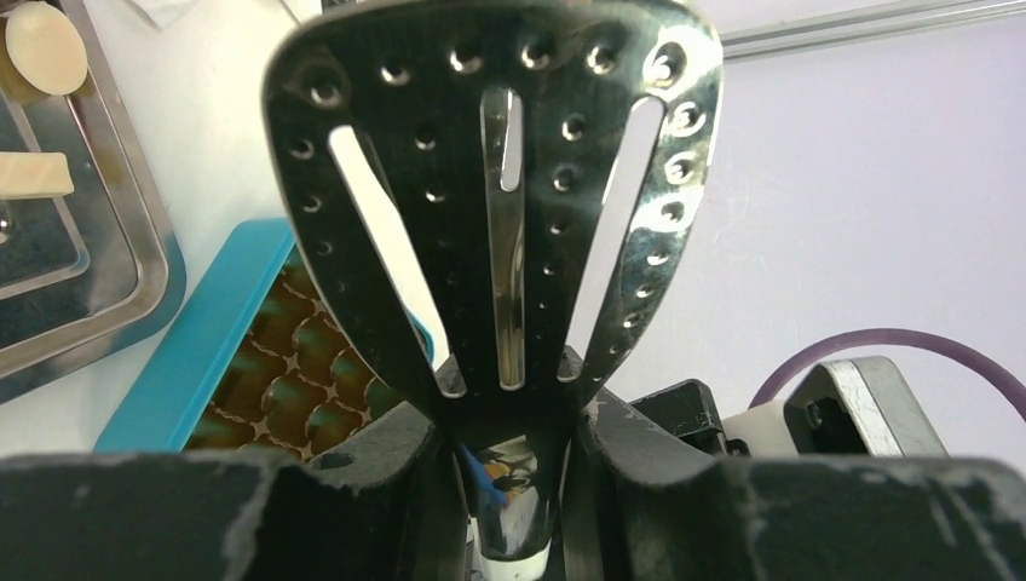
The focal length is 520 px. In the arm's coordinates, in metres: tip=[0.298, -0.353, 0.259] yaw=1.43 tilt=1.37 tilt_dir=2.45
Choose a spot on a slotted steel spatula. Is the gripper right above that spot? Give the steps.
Slotted steel spatula: at (502, 182)
Where the gripper would land: (23, 356)
Gap right in the image: about -0.080 m, ignoring height (the point only appears right of the landing spot because of the viewpoint)
Gap up in the image: about 0.024 m
Image right, in the arm's axes = (cos(yaw), sin(yaw)) = (cos(1.43), sin(1.43)) = (0.140, 0.990)
Image up, in the arm's axes = (-sin(yaw), cos(yaw)) = (-0.990, 0.140)
Move = gap right * image right + gap up * image up = -0.080 * (0.140, 0.990) + 0.024 * (-0.990, 0.140) = (-0.035, -0.076) m
New position = tip + move = (0.298, -0.353) + (-0.035, -0.076) = (0.263, -0.429) m
Length of the move = sqrt((-0.035)^2 + (-0.076)^2) = 0.084 m
Lined up (within 0.02 m)? 0.084 >= 0.02, so no
